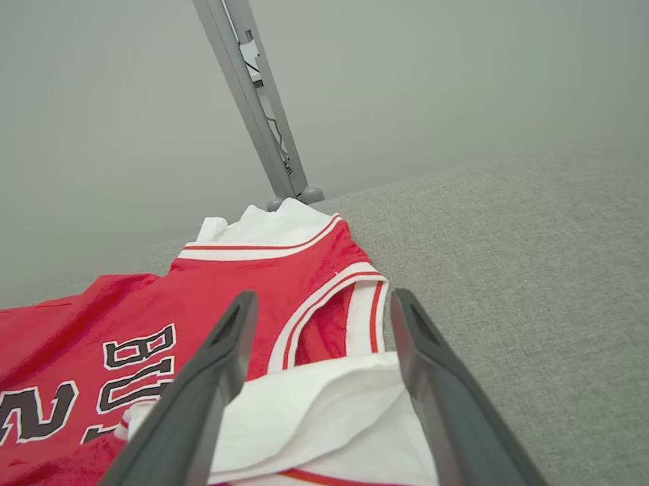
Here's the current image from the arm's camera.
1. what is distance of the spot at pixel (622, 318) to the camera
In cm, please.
17.4 cm
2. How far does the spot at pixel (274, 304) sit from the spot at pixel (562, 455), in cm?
16.8 cm
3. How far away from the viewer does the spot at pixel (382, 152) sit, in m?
0.580 m
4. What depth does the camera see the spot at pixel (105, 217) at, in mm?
636 mm
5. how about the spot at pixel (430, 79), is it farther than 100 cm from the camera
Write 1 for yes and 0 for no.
0
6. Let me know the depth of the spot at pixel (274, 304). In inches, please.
8.9 in
